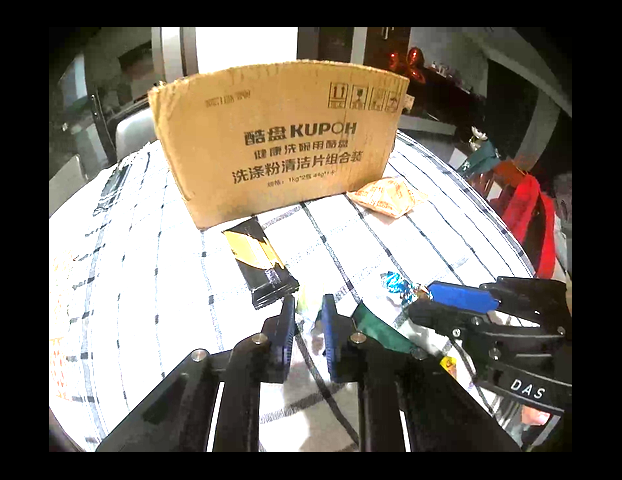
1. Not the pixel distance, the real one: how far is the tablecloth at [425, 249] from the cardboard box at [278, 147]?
18.3 cm
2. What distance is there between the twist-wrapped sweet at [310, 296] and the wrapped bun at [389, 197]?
13.5 cm
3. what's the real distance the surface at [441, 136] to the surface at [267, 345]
371.4 cm
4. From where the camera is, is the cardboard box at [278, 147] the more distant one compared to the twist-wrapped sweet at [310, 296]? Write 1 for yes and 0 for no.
1
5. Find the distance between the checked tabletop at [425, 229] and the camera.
21.4 cm
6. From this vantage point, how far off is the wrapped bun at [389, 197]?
18.9 cm
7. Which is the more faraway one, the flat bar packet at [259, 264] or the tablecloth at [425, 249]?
the tablecloth
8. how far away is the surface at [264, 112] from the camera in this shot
12.3 cm
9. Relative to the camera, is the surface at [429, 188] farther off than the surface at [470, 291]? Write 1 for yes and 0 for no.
1
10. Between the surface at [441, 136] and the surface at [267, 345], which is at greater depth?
the surface at [441, 136]
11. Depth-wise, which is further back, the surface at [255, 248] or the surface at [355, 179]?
the surface at [355, 179]
